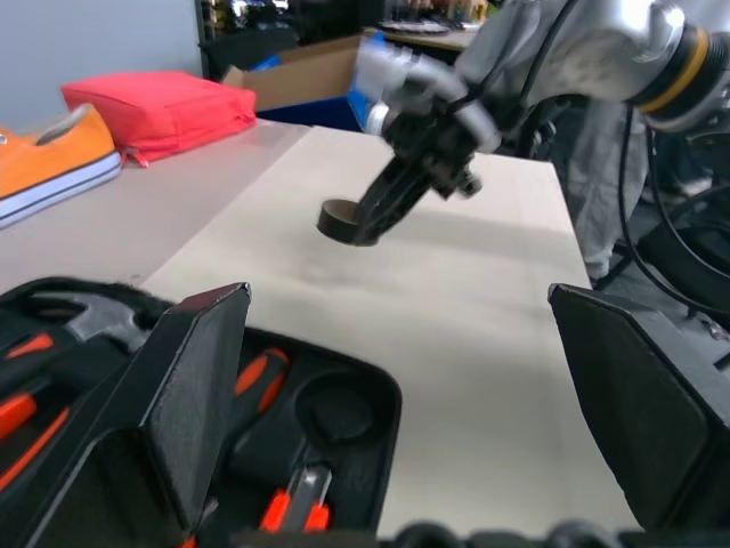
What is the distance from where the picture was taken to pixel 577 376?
0.300 ft

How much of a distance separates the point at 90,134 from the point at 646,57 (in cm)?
51.9

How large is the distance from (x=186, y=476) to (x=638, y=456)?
0.071 meters

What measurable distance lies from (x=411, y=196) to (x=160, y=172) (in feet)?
1.230

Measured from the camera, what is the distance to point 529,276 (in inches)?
16.56

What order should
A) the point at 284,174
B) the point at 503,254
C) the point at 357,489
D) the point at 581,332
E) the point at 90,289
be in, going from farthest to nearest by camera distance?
the point at 284,174 > the point at 503,254 > the point at 90,289 > the point at 357,489 > the point at 581,332

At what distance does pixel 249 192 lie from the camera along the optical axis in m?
0.524

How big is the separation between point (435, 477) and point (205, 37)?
118.7cm

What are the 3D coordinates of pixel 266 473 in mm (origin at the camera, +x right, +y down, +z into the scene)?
(-50, 98, 223)

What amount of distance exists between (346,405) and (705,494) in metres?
0.215

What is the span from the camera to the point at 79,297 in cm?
30.1

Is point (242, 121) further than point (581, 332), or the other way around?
point (242, 121)

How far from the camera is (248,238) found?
1.426ft

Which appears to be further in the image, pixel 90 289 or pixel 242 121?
pixel 242 121

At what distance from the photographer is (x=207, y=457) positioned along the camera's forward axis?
75 millimetres

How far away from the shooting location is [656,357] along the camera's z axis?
0.068 meters

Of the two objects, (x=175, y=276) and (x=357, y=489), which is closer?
(x=357, y=489)

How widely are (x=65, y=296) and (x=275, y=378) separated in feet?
0.522

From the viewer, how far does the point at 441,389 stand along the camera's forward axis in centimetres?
29.7

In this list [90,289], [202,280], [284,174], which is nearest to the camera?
[90,289]

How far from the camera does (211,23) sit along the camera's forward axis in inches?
43.84

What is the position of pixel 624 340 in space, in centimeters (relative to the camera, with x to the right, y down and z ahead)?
(4.4, 1.1, 7.6)

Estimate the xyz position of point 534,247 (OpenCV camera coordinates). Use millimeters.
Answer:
(175, -30, 467)
